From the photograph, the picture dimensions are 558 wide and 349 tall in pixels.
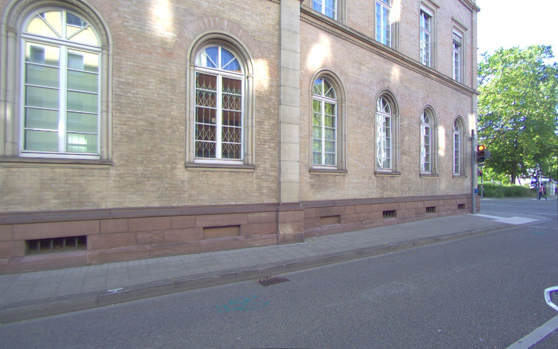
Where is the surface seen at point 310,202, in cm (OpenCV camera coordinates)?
(80, 68, 783)

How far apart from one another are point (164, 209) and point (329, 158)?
509 centimetres

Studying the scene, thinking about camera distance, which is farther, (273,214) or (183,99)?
(273,214)

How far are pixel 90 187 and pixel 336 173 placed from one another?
20.1ft

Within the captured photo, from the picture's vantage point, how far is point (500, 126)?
29.4 metres

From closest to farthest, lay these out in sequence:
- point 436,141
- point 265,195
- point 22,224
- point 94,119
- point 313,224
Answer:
1. point 22,224
2. point 94,119
3. point 265,195
4. point 313,224
5. point 436,141

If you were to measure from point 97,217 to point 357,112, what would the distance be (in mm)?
7509

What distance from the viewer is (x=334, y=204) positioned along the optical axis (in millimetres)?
8353

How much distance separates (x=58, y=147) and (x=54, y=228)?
137 centimetres

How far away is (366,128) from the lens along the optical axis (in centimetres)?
942

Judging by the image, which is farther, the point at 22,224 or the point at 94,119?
the point at 94,119

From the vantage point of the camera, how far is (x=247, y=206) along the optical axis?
6577 millimetres

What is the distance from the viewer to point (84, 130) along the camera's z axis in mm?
5789

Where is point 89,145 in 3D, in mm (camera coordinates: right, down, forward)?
(-3845, -601, 5755)

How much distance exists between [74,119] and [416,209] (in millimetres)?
11208

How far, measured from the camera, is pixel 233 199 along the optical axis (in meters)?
6.43

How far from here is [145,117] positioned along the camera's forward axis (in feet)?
18.3

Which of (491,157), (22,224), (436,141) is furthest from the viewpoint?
(491,157)

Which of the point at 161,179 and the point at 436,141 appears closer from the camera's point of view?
the point at 161,179

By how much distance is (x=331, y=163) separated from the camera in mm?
8724

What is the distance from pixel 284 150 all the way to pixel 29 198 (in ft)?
16.0

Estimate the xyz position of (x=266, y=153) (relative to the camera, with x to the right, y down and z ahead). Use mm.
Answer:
(-345, -538, 6822)

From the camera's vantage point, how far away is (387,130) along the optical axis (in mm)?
10711
